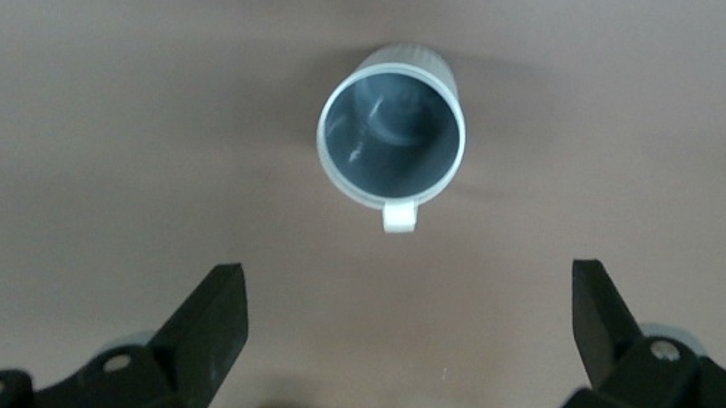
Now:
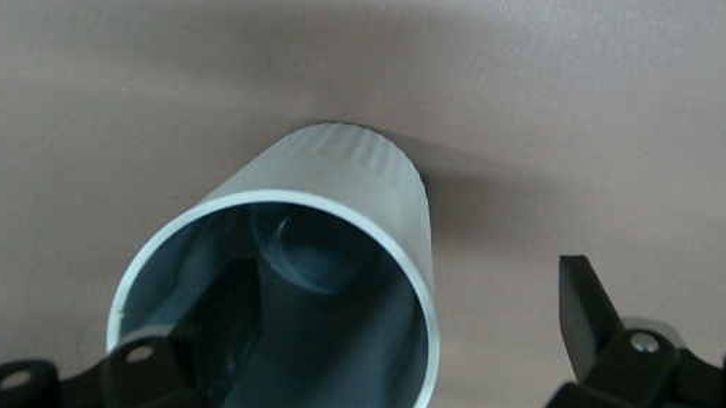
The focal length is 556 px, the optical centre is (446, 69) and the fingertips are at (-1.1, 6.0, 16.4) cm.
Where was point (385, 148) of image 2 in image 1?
[430, 54]
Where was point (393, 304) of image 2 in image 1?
[446, 134]
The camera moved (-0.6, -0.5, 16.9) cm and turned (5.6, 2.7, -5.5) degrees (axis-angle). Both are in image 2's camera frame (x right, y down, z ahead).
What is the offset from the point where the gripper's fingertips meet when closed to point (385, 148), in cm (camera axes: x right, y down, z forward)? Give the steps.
Match in image 1: (430, 54)
Lens distortion: small
Without the rotation = (430, 54) rotated by (-5.6, -2.7, 5.5) degrees = (403, 106)
Shift in y = 106 - 148 = -42 px
Pixels from centre = 106 - 69 = 37 px
Depth = (focal length * move down - pixels from centre * move ahead) / shift = (556 * (-0.5) - 37 * 16.9) / (-42) = (-278 - 625.3) / (-42) = -903.3 / (-42) = 21.5 cm
Right of the camera = (x - centre x) * depth / focal length = (385 - 446) * 21.5 / 556 = -2.4 cm
Down from the camera = (y - centre y) * depth / focal length = (148 - 69) * 21.5 / 556 = 3.1 cm
From the fingertips = (right, down, depth) - fingertips = (-2.4, 3.1, 21.5) - (-1.1, 6.0, 16.4) = (-1.3, -2.9, 5.1) cm
Between the fingers? no
